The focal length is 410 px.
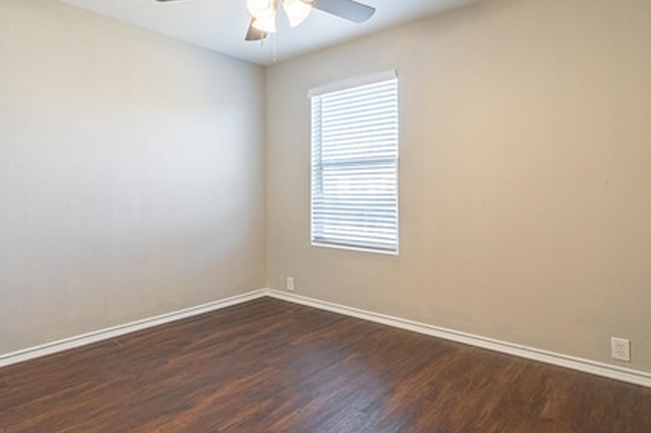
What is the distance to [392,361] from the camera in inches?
120

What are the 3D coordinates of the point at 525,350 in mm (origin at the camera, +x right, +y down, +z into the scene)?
(1381, 929, 3200)

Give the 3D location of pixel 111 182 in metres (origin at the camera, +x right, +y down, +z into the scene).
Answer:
(-1.77, -0.28, 3.23)

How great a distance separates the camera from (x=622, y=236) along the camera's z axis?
2.81 meters

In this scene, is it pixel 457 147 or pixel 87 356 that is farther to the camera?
pixel 457 147

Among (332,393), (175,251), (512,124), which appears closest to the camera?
(332,393)

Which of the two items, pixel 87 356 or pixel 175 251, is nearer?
pixel 87 356

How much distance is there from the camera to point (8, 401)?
2.24m

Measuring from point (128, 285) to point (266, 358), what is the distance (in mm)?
1359

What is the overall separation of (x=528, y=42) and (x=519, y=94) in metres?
0.37

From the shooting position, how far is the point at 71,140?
9.62 feet

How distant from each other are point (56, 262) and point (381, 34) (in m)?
3.30

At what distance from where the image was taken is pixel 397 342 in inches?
134

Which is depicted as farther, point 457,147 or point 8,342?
point 457,147

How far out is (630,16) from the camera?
8.77ft

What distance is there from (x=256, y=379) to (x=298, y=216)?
80.4 inches

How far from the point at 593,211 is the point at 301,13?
7.31 feet

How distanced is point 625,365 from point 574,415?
70 centimetres

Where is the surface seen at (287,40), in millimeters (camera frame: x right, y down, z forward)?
(-370, -1672, 3784)

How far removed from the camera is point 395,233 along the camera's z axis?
3786 mm

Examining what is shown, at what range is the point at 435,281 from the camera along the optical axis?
3572 mm

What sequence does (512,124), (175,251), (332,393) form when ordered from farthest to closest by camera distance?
(175,251) → (512,124) → (332,393)

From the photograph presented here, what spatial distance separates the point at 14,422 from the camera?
205cm
